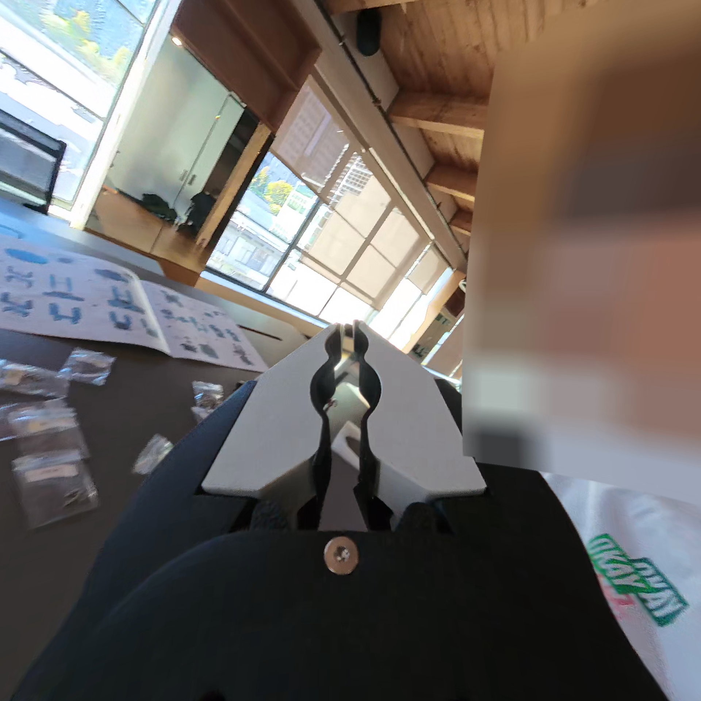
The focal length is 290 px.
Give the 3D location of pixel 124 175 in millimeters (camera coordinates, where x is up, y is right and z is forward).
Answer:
(1381, -1784, 2319)

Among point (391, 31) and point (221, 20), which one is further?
point (391, 31)

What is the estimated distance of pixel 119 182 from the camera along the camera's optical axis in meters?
2.323

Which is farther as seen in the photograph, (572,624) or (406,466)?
(406,466)

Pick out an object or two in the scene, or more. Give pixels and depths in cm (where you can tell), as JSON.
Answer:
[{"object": "windows", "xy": [341, 258]}, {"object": "white shirt", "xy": [625, 550], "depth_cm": 24.6}]

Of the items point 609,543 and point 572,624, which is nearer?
point 572,624

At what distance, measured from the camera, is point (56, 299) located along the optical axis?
41.6 cm

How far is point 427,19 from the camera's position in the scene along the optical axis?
2530 millimetres

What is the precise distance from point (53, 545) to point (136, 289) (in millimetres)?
484

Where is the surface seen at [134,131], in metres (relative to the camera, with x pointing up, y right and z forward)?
(1.646, -1.624, 2.215)

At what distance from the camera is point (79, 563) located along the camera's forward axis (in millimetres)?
206

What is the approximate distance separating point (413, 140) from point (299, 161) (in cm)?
166.8

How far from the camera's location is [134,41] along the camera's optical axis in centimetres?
238.4

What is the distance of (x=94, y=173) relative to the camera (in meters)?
2.383

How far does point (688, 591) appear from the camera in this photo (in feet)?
0.697

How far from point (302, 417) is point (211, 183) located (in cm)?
327.0

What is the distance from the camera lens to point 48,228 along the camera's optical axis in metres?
1.432

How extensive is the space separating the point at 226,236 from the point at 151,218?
3.747ft
